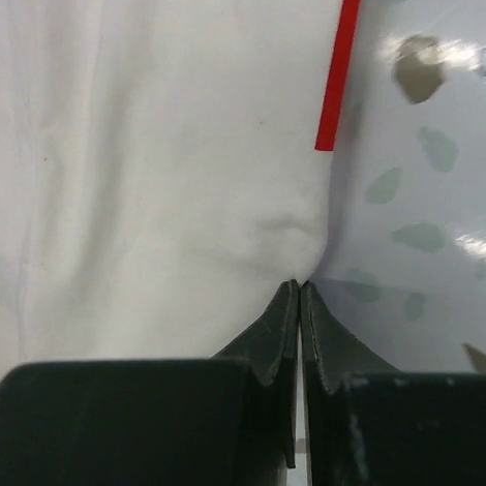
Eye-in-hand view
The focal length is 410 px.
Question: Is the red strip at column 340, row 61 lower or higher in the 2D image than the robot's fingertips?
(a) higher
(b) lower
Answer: (a) higher

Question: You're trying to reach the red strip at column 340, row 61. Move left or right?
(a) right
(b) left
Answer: (a) right

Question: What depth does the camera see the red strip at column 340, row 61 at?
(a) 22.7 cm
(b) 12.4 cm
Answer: (b) 12.4 cm

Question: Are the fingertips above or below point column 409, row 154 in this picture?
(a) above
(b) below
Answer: (b) below

